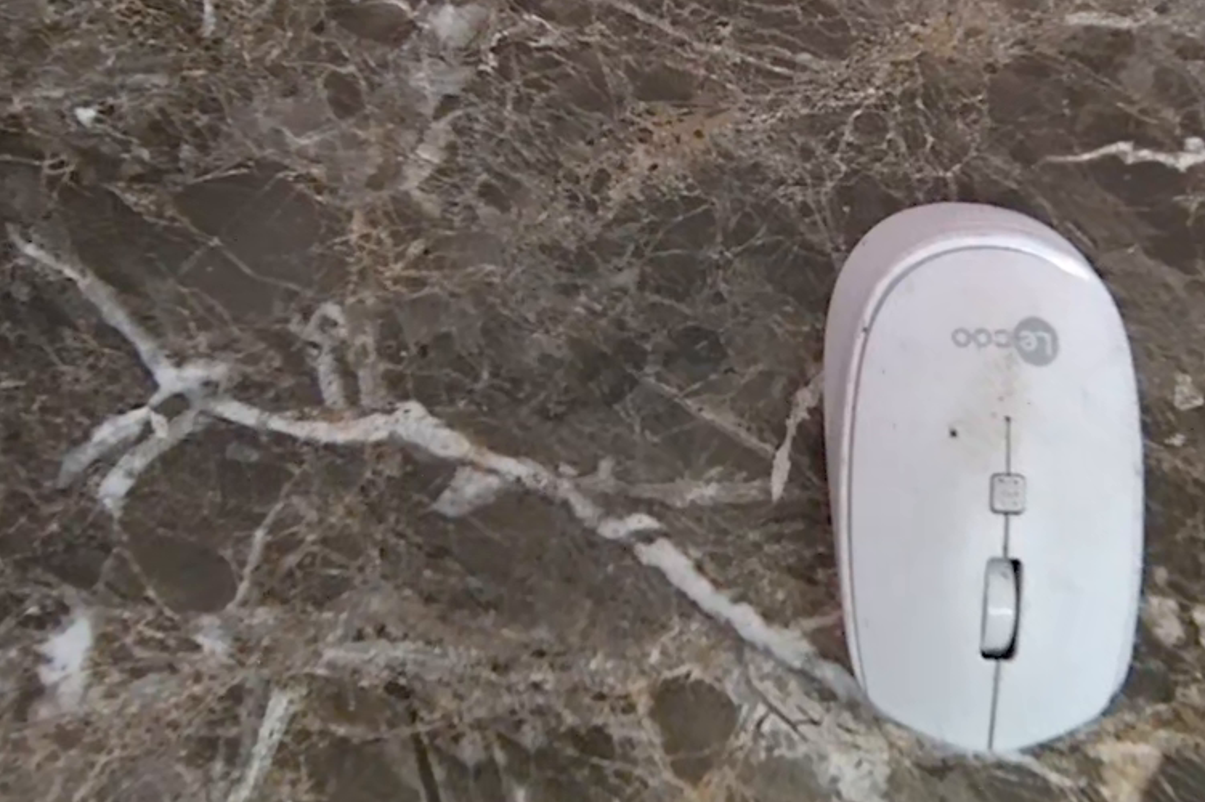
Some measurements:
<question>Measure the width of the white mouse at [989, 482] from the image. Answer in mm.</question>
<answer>About 58mm</answer>
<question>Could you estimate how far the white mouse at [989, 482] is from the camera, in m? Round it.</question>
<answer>About 0.19m</answer>
